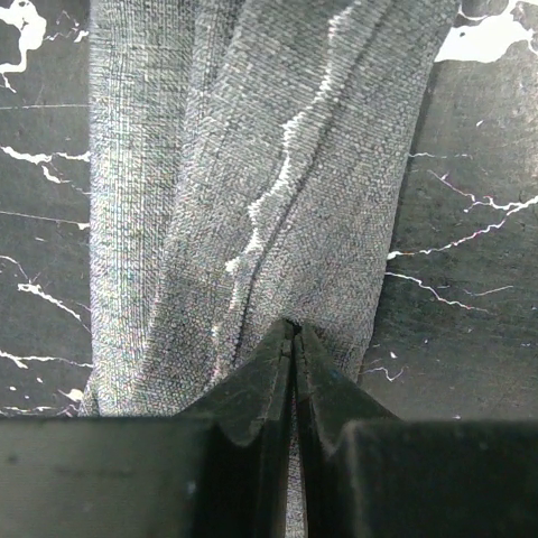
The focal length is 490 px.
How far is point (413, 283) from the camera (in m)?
0.15
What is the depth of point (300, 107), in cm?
12.7
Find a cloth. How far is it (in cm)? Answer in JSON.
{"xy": [254, 94], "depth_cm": 12.8}
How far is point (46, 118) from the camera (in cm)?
16.0
